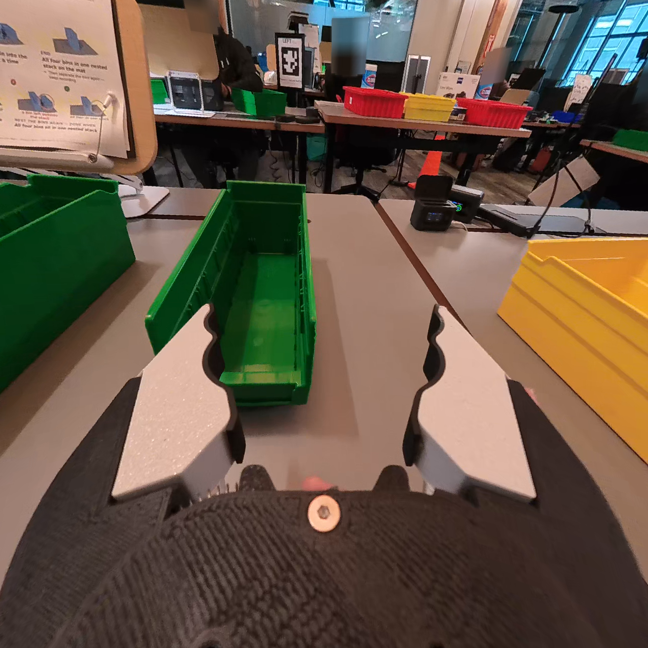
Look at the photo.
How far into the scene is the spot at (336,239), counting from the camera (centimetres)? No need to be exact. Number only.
49
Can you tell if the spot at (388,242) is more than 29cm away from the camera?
Yes
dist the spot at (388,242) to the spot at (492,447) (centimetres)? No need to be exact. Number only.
48
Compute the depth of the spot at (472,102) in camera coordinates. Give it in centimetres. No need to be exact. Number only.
160
